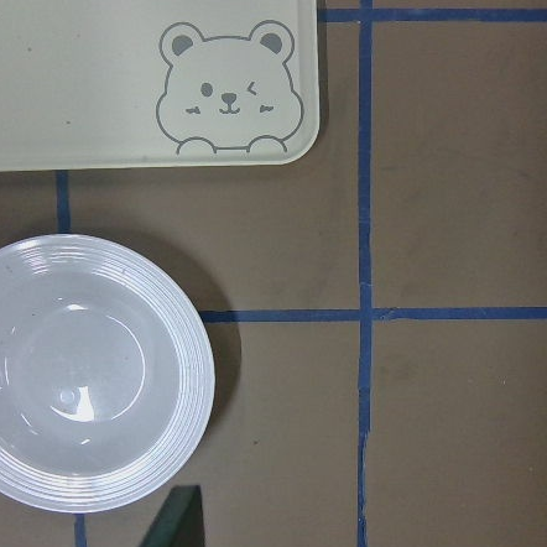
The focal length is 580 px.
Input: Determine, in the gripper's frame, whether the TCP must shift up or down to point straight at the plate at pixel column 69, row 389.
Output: down
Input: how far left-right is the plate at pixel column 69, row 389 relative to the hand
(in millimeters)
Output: left by 229 millimeters
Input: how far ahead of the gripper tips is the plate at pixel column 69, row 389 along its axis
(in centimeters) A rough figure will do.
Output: ~31 centimeters
